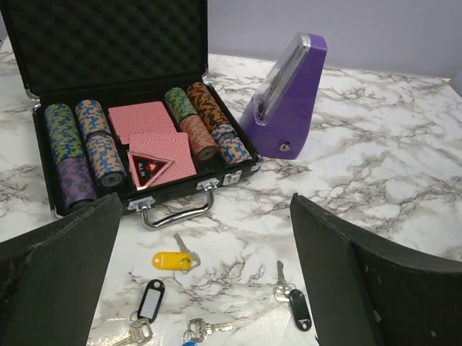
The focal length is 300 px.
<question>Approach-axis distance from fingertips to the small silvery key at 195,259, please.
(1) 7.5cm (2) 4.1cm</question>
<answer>1</answer>
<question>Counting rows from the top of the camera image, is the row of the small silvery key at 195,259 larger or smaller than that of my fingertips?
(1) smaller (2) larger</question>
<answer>2</answer>
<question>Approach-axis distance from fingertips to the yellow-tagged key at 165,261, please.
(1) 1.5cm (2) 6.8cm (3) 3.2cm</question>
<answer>2</answer>
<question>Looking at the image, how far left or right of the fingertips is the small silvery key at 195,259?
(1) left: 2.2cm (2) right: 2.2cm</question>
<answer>1</answer>
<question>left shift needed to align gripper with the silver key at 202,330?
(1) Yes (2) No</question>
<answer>1</answer>
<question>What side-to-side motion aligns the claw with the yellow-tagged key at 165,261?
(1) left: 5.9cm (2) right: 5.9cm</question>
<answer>1</answer>
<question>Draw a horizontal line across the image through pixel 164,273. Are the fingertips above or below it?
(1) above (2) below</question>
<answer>1</answer>
